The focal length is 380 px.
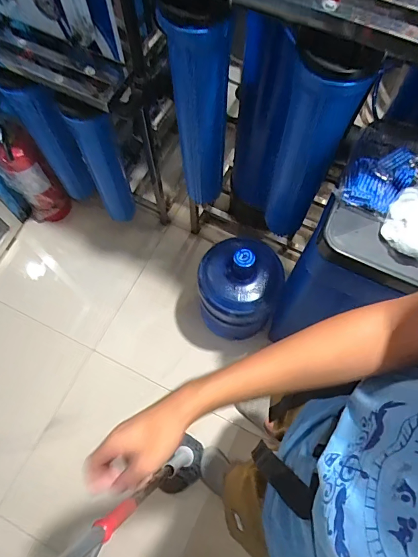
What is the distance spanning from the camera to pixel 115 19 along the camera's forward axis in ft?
2.812

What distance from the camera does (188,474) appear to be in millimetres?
1186

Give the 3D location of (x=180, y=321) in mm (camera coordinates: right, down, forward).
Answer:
(-111, 168, 1470)

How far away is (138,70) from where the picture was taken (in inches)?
36.92

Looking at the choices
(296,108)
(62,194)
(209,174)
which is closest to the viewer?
(296,108)

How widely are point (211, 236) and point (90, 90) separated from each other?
861 millimetres

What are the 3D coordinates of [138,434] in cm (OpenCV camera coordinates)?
(-7.5, 16.7, 39.5)

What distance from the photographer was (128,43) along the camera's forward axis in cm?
88.7

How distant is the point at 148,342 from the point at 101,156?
31.83 inches

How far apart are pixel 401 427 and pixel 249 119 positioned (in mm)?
1151

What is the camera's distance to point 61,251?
194.6 centimetres

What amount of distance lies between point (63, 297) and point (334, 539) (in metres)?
2.280

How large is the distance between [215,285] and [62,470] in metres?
0.846

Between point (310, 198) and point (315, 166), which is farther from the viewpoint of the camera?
point (310, 198)

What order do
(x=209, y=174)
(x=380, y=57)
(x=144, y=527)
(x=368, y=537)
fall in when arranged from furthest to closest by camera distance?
(x=144, y=527) > (x=209, y=174) > (x=380, y=57) > (x=368, y=537)

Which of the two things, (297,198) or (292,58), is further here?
(297,198)

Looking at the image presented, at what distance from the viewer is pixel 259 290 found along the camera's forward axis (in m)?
1.105

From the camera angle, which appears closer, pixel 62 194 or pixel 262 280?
pixel 262 280

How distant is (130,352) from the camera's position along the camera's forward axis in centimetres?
169.1

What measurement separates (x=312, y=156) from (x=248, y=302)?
0.437 metres

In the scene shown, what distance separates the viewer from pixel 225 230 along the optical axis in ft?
5.451

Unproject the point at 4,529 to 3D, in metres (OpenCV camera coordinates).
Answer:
(-0.668, 0.820, 1.184)

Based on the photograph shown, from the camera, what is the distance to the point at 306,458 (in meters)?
0.424
